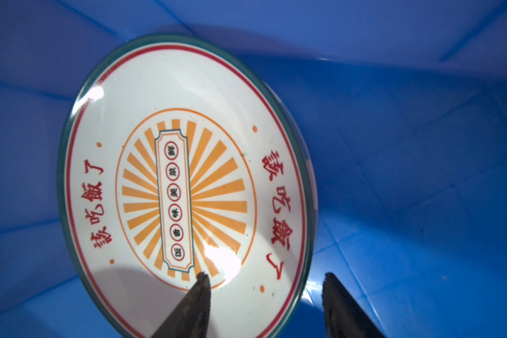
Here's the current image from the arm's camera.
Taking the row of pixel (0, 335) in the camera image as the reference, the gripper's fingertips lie above it.
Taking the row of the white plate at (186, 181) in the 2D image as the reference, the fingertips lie below it.
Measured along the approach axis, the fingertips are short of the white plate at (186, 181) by 60mm.
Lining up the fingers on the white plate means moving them 55mm to the left and 20mm up.
